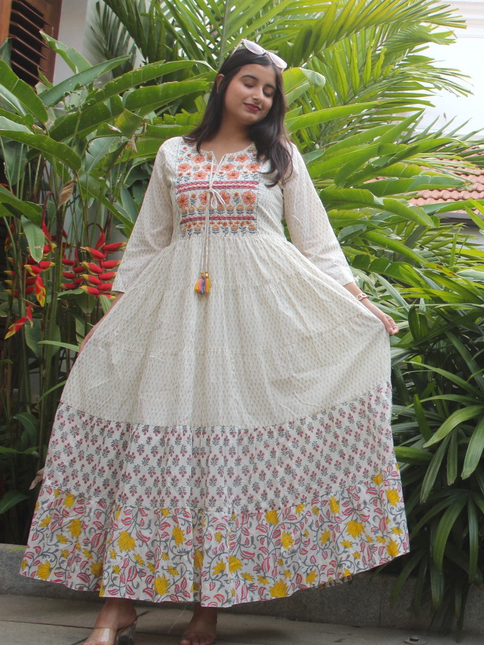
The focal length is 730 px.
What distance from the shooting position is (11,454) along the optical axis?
286 cm

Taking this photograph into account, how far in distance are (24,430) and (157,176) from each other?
1.28m

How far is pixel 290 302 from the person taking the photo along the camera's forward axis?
220 cm

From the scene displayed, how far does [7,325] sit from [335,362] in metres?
1.49

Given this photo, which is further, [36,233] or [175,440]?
[36,233]

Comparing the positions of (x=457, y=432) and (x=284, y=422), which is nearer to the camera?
(x=284, y=422)

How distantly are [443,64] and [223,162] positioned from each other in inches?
390

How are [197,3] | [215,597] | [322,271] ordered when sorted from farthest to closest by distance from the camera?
[197,3]
[322,271]
[215,597]

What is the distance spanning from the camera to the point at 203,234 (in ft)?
7.34

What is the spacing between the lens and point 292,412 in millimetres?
2107

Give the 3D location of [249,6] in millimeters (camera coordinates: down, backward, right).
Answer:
(-1864, -4309, 43)

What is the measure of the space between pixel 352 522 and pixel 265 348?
0.55 meters

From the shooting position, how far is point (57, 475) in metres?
2.12

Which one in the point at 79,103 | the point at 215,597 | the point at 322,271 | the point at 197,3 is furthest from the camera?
the point at 197,3

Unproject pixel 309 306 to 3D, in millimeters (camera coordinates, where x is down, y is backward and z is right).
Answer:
(-48, -2197, 202)

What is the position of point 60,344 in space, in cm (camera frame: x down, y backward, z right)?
(8, -263, -65)

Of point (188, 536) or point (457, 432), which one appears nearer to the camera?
point (188, 536)

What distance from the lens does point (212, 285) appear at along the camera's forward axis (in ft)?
7.16

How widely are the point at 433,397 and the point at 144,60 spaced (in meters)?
3.28

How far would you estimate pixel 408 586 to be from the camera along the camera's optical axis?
252cm

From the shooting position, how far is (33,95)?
2.75 meters

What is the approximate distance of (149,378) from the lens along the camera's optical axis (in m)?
2.08

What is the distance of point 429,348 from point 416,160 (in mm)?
1315
